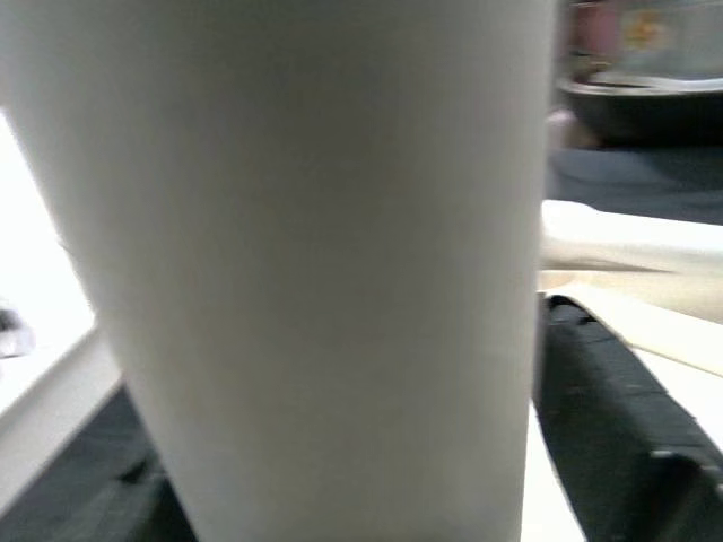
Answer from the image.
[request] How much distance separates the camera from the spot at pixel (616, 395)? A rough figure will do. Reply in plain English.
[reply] In this image, the depth of the spot at pixel (616, 395) is roughly 6 cm.
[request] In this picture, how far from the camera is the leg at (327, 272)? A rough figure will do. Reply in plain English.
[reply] The camera sees the leg at (327, 272) at a depth of 5 cm.
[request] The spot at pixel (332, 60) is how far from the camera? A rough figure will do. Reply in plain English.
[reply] The distance between the lens and the spot at pixel (332, 60) is 4 cm.
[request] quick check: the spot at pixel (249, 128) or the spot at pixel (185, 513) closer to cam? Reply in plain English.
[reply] Between the spot at pixel (249, 128) and the spot at pixel (185, 513), the lens is nearest to the spot at pixel (249, 128).
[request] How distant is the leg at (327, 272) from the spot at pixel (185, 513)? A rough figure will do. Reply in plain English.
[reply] The distance separating the spot at pixel (185, 513) and the leg at (327, 272) is roughly 4 cm.
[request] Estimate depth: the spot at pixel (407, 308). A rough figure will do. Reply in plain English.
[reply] The spot at pixel (407, 308) sits 5 cm from the camera.
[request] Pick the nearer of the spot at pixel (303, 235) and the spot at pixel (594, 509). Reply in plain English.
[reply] Looking at the spot at pixel (303, 235) and the spot at pixel (594, 509), what sits nearer the lens is the spot at pixel (303, 235).
